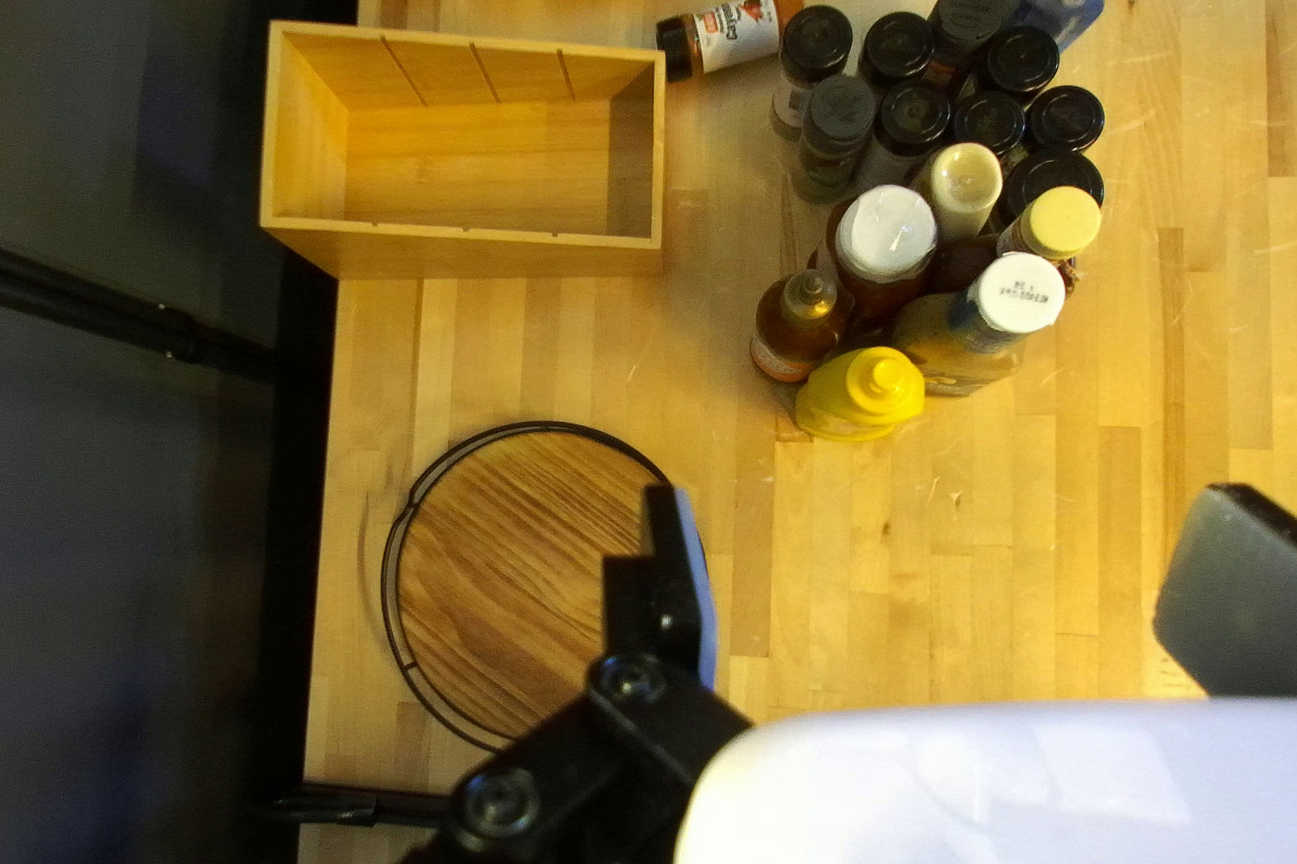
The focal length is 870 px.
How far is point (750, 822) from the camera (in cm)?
7.2
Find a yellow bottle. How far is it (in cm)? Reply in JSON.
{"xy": [862, 395], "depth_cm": 51.7}
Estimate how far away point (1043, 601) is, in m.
0.619
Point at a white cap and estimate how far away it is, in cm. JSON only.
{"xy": [889, 224], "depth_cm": 51.1}
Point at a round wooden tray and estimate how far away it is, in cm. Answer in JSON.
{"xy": [523, 508], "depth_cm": 65.4}
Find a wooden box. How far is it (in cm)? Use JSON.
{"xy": [463, 155], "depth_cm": 70.1}
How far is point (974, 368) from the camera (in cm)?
51.8
